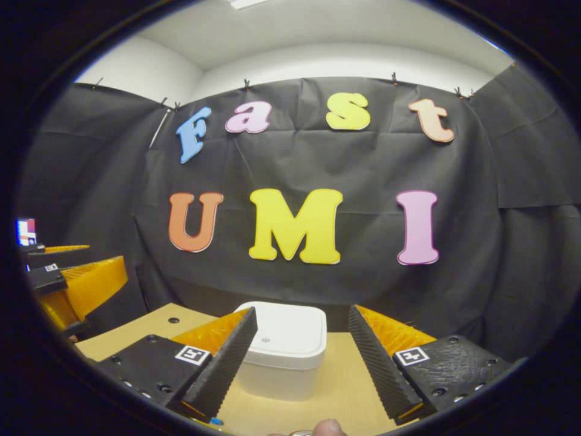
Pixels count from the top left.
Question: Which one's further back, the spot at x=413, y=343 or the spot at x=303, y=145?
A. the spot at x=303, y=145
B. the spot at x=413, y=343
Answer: A. the spot at x=303, y=145

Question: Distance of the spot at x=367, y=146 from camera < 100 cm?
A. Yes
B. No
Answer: A. Yes

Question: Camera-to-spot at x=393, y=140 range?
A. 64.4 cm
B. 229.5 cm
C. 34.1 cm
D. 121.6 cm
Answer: A. 64.4 cm

